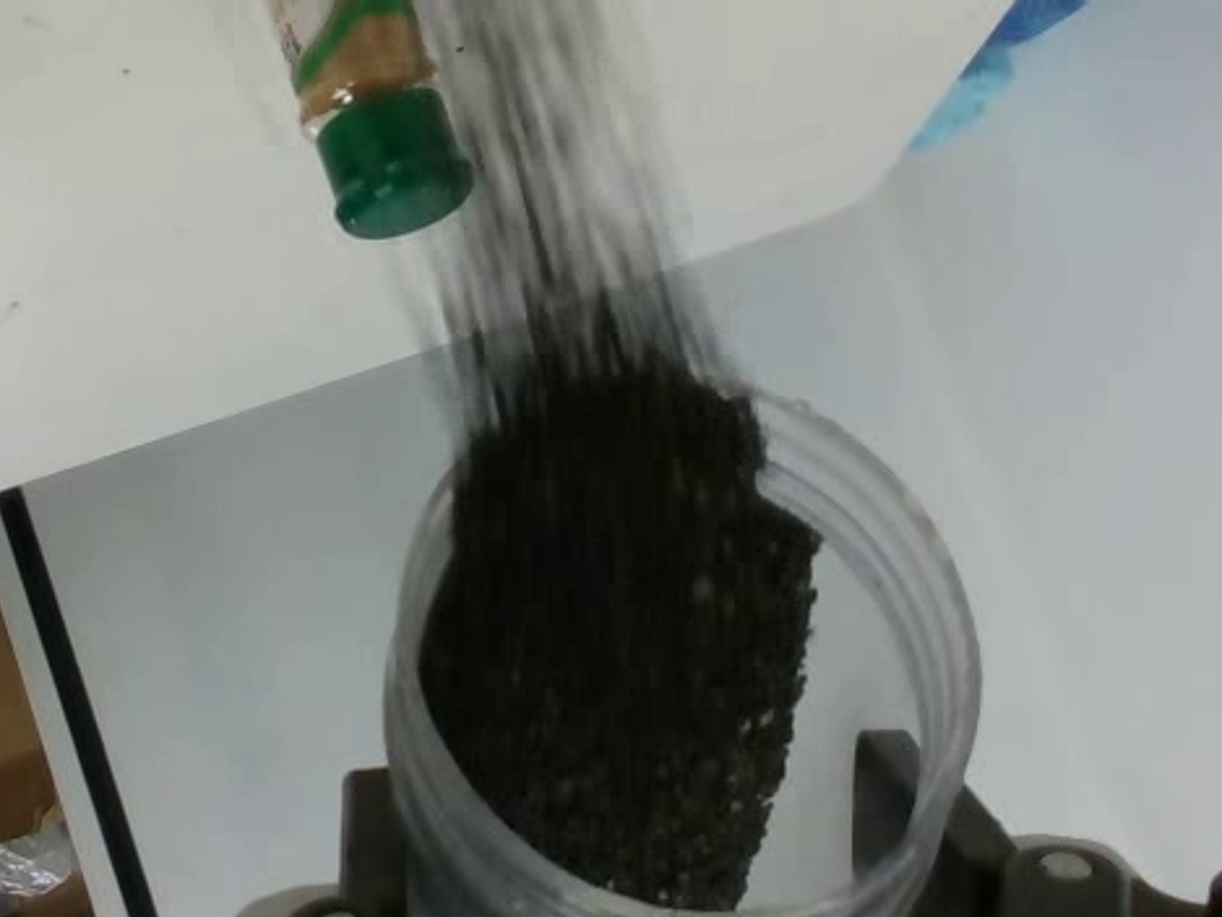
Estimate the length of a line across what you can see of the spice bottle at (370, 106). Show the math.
Physical size ≈ 3.2 cm
Edge pixels: (307, 129), (430, 86)
Apparent size = sqrt((430 - 307)^2 + (129 - 86)^2) = 130 px
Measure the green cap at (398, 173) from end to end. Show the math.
Physical size ≈ 3.5 cm
Edge pixels: (378, 98), (414, 231)
Apparent size = sqrt((414 - 378)^2 + (231 - 98)^2) = 138 px
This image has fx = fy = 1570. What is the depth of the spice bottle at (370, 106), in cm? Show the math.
Depth = focal length * physical size / apparent size = 1570 * 3.2 / 130 = 38.6 cm
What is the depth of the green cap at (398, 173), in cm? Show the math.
Depth = focal length * physical size / apparent size = 1570 * 3.5 / 138 = 39.8 cm
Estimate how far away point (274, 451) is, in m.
1.162
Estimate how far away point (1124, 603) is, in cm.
103.8
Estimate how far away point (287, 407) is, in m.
1.162
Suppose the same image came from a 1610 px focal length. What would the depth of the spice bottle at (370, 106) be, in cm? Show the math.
Depth = focal length * physical size / apparent size = 1610 * 3.2 / 130 = 39.6 cm
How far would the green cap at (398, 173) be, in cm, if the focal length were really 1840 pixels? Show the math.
Depth = focal length * physical size / apparent size = 1840 * 3.5 / 138 = 46.7 cm
